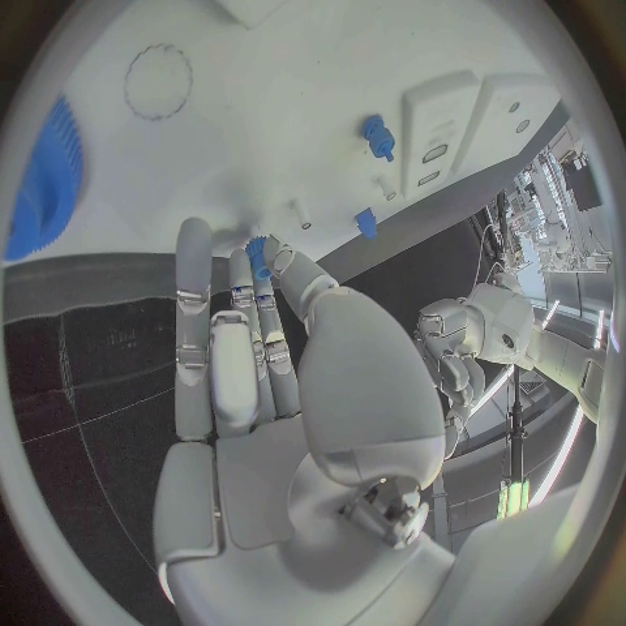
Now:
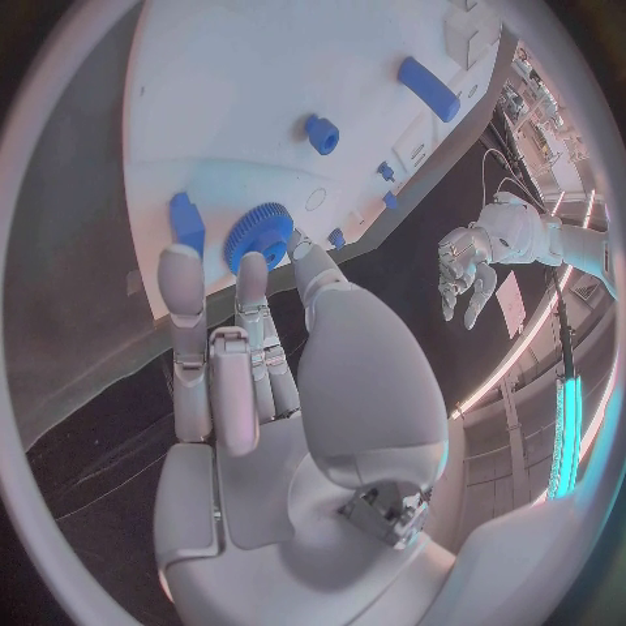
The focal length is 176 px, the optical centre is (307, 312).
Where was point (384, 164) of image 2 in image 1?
[378, 122]
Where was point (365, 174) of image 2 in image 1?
[335, 110]
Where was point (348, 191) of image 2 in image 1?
[284, 129]
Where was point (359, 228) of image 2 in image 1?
[309, 249]
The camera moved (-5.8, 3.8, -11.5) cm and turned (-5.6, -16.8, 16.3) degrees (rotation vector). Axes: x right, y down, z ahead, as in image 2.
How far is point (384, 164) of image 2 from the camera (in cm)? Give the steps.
In image 1: (378, 122)
Lens distortion: too large to triangulate
Estimated depth: about 16.6 cm
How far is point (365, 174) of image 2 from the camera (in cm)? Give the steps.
In image 1: (335, 110)
Lens distortion: too large to triangulate
Estimated depth: about 16.6 cm
